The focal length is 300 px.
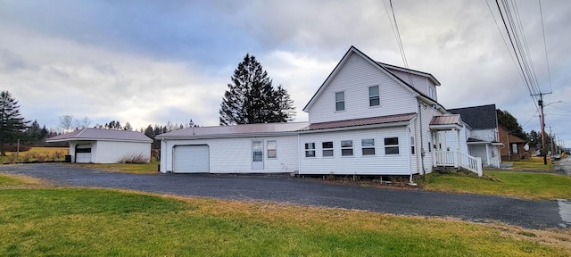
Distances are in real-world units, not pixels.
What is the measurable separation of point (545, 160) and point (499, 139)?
18.4 feet

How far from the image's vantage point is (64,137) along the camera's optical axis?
34.4m

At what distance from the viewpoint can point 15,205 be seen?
24.6ft

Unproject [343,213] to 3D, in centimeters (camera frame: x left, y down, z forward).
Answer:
(-154, 225, 787)

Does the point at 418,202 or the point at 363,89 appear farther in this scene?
the point at 363,89

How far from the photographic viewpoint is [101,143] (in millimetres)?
33688

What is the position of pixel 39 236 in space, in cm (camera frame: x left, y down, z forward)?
(433, 191, 524)

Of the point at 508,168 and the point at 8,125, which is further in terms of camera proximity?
the point at 8,125

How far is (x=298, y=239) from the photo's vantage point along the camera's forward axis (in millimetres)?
5398

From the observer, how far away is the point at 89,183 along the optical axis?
14391mm

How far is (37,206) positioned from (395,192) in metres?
12.0

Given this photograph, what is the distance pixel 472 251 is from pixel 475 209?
4.96 meters

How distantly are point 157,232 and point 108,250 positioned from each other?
3.52 feet

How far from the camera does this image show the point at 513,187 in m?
14.1

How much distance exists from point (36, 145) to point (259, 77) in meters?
46.9

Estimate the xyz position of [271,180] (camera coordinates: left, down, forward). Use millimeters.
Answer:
(784, 2959, 16875)

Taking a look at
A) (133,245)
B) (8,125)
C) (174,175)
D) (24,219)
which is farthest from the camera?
(8,125)

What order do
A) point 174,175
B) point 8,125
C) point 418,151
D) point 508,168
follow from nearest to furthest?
point 418,151 < point 174,175 < point 508,168 < point 8,125

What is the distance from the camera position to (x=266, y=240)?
5348mm

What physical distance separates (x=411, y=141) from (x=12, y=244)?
1577 centimetres

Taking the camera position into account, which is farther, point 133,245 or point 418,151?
point 418,151

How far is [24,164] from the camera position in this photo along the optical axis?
29.7m

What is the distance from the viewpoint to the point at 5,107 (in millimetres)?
47094
